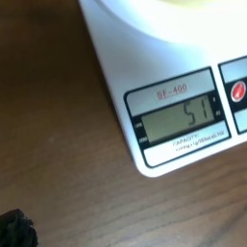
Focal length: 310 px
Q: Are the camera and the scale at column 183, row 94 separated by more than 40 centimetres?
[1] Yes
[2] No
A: [2] No
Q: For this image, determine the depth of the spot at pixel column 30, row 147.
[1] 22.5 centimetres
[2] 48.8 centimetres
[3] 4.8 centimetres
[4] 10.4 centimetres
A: [1] 22.5 centimetres
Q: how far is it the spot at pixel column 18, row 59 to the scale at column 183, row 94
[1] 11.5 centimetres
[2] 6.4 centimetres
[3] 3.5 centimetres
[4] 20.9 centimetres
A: [1] 11.5 centimetres
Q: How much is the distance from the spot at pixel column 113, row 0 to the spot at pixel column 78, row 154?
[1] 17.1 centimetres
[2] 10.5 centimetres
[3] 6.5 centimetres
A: [2] 10.5 centimetres
